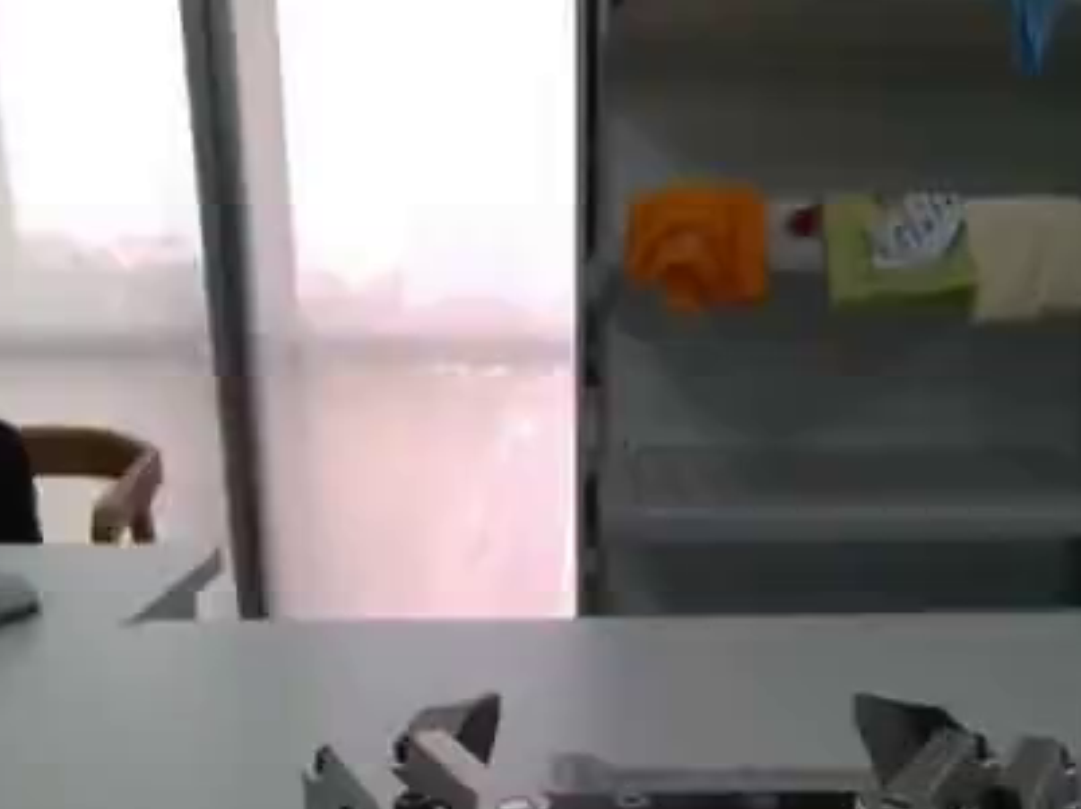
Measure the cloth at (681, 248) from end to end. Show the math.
Actual size ≈ 17.7 cm
Edge pixels: (627, 248), (765, 248)
Size in the image = 765 − 627 = 138 px
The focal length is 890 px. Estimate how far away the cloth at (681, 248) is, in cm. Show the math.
Depth = focal length × actual size ÷ size in the image = 890 × 17.7 ÷ 138 = 114.2 cm
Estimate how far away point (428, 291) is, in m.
1.726
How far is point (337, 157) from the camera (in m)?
1.681
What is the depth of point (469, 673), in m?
0.592
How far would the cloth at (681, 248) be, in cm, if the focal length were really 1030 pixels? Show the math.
Depth = focal length × actual size ÷ size in the image = 1030 × 17.7 ÷ 138 = 132.1 cm
